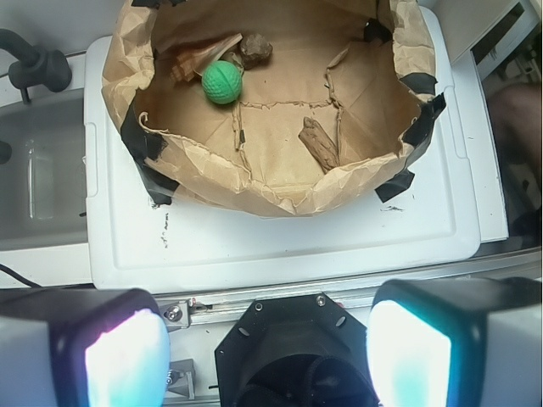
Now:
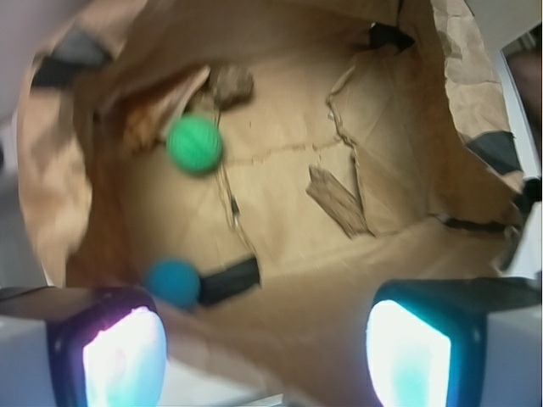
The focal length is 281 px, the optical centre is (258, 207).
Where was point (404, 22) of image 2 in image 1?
[381, 15]
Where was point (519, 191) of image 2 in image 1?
[426, 101]
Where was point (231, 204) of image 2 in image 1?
[239, 133]
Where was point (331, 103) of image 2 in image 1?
[327, 74]
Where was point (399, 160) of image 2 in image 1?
[373, 124]
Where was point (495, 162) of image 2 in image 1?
[415, 88]
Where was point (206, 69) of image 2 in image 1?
[240, 35]
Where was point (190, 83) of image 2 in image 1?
[226, 43]
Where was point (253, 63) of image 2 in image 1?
[274, 39]
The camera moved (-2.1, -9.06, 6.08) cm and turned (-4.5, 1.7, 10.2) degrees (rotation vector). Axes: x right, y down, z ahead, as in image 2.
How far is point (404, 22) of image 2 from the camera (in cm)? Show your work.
In image 1: (381, 15)
Lens distortion: too large to triangulate
Estimated depth ≈ 16.2 cm
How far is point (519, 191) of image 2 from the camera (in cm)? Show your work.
In image 1: (426, 101)
Lens distortion: too large to triangulate
Estimated depth ≈ 10.5 cm
